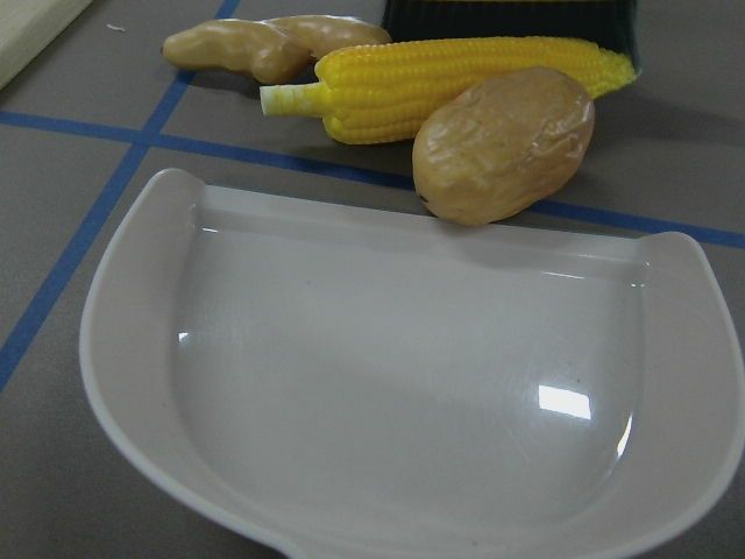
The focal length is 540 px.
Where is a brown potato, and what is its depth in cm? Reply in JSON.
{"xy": [503, 146], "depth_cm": 22.4}
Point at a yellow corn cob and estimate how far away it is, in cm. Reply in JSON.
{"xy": [374, 93], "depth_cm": 24.9}
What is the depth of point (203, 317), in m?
0.23
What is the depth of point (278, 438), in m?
0.20
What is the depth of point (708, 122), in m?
0.32
